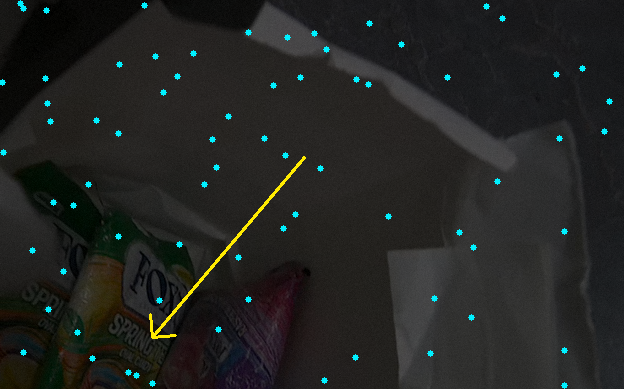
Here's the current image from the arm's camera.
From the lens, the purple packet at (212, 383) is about 18.6 cm away.
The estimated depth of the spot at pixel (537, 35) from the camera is 41.6 cm.
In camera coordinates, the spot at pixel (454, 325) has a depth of 15.4 cm.
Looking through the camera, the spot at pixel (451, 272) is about 15.5 cm away.
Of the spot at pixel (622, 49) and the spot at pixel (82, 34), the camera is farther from the spot at pixel (622, 49).
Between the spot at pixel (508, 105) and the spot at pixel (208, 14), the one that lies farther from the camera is the spot at pixel (508, 105).
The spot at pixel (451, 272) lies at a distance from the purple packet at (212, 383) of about 8.9 cm.
